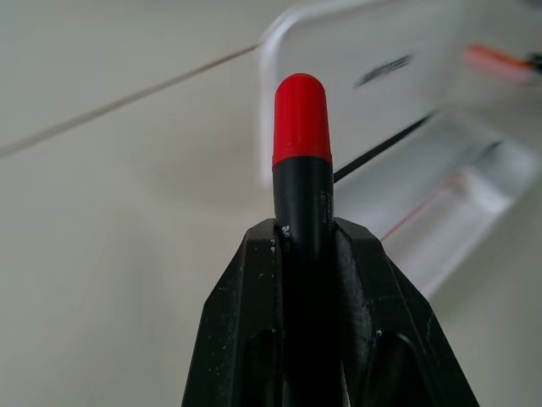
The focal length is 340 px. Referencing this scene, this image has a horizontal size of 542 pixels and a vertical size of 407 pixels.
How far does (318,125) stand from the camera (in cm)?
9.6

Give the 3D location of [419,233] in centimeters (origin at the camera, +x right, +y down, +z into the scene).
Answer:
(9.5, 1.8, 21.2)

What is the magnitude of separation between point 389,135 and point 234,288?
22.9 centimetres

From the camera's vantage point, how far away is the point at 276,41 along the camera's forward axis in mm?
130

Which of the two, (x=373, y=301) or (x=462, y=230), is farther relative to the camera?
(x=462, y=230)

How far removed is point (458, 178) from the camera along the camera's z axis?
24.9 cm

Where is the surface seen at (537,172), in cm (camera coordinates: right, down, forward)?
(22.1, -2.7, 27.4)

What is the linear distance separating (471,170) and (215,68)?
8.60 inches

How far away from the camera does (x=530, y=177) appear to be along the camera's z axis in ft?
0.88

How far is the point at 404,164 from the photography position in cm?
24.6

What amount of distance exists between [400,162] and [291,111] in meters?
0.17

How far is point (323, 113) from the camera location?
9.9 cm

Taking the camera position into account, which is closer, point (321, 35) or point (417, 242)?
point (321, 35)

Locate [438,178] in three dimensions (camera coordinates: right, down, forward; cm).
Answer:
(12.3, -2.0, 24.5)

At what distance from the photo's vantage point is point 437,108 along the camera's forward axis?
29.8cm

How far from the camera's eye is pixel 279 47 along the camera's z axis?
13.1cm

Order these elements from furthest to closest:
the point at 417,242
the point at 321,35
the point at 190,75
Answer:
the point at 190,75 → the point at 417,242 → the point at 321,35

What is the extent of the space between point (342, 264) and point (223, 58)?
0.832 ft

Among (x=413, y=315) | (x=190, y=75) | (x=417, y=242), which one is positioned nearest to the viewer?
(x=413, y=315)

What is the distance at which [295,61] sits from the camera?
14.2 centimetres

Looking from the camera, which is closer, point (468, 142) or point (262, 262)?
point (262, 262)
